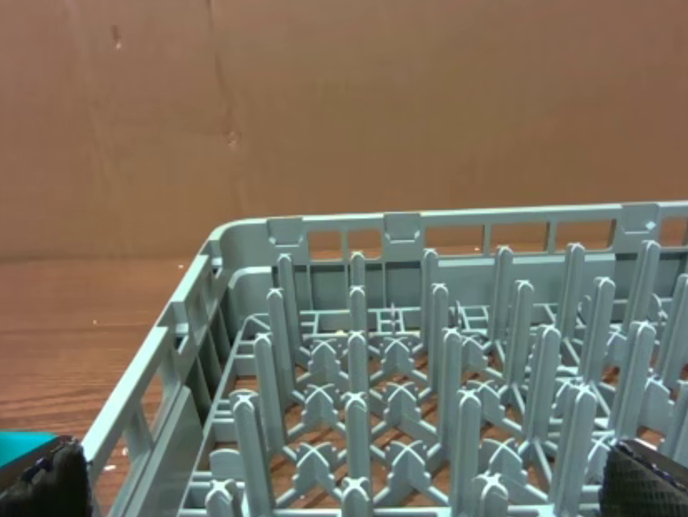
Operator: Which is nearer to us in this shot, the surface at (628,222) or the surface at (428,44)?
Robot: The surface at (628,222) is closest.
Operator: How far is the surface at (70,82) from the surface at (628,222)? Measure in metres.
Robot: About 0.549 metres, straight-line.
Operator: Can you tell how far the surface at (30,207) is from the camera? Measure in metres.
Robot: 0.624 metres from the camera.
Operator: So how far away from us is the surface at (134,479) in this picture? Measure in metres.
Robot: Looks like 0.252 metres.
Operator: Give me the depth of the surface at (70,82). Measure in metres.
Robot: It's about 0.562 metres away.
